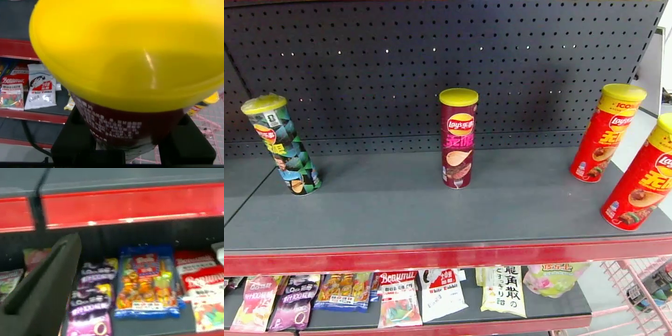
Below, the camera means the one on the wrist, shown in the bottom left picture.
**Question:** What distance is the snack bags at 147,281 from the camera at? Roughly is fine.
**Answer:** 0.64 meters.

**Question:** Is point 130,242 nearer the camera than point 127,222 is? Return a boolean.
**Answer:** False

**Question:** At what distance from the camera does point 172,193 appear? Roughly is fine.
**Answer:** 0.28 meters.

**Question:** distance from camera to point 148,260? Roughly is fine.
**Answer:** 0.69 meters.

**Question:** camera distance: point 91,175 less than point 128,245? Return a boolean.
**Answer:** True

